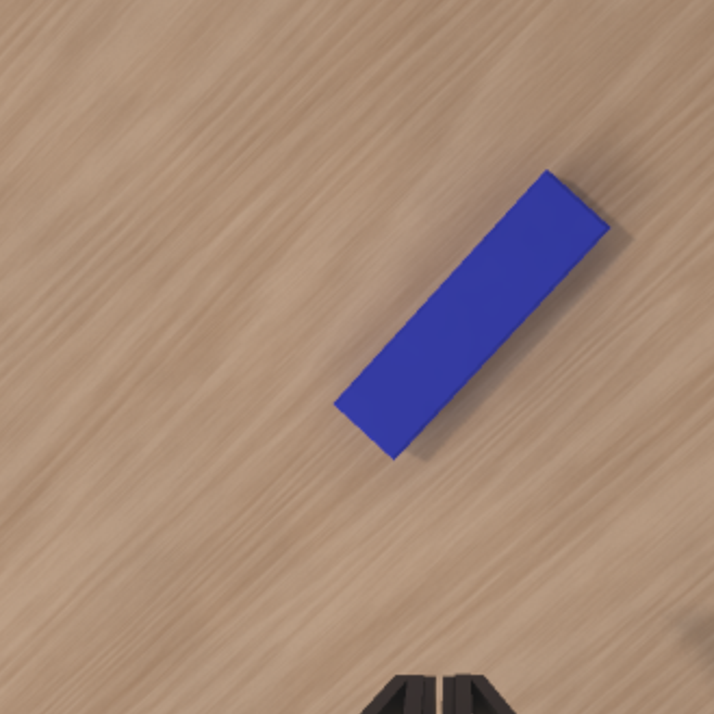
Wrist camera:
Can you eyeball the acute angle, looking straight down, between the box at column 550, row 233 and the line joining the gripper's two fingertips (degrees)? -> 47°
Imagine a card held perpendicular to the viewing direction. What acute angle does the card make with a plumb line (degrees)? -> 77°
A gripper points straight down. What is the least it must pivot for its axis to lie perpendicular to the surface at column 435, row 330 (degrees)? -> 0°
